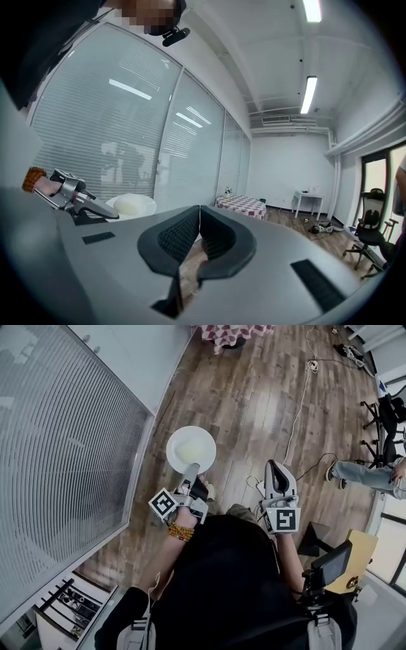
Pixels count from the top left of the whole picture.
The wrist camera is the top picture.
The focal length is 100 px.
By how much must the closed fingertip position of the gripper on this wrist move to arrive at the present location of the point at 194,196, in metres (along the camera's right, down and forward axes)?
(-0.089, 0.426, 1.131)

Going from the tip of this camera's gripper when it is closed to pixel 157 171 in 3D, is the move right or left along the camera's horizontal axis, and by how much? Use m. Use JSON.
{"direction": "left", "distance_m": 0.403}

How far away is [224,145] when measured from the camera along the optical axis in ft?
5.902

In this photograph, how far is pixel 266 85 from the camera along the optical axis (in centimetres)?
189.7

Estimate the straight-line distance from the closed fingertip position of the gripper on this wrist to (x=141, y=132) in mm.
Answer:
850

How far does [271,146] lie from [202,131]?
3.273m

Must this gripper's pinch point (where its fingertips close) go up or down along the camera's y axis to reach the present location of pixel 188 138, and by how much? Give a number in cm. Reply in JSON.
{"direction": "up", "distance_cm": 32.4}

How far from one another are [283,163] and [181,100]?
3763 millimetres

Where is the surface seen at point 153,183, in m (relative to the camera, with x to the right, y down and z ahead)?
(-0.447, 0.213, 0.819)

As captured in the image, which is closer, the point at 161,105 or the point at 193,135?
the point at 161,105

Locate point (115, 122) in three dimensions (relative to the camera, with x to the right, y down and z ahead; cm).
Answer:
(-65.7, -29.0, 56.0)

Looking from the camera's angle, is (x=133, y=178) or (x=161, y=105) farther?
(x=161, y=105)

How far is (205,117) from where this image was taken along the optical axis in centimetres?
134.3

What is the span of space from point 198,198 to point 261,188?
3024 millimetres

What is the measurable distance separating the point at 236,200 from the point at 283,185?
8.643ft

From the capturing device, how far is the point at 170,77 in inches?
33.50

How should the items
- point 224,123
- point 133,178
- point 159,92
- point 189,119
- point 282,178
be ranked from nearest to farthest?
1. point 133,178
2. point 159,92
3. point 189,119
4. point 224,123
5. point 282,178

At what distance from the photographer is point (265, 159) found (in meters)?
3.253

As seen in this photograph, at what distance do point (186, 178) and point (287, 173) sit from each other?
3.605m

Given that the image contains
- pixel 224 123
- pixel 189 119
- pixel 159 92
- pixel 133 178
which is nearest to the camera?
pixel 133 178

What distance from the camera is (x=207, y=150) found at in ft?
4.607

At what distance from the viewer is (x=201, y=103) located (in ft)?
4.156

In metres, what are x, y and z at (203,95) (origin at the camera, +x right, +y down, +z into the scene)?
(0.036, -0.997, 1.302)

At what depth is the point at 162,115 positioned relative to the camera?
2.804 feet

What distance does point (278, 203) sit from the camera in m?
2.750

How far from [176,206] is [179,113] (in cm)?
105.7

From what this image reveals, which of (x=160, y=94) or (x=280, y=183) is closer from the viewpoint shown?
(x=160, y=94)
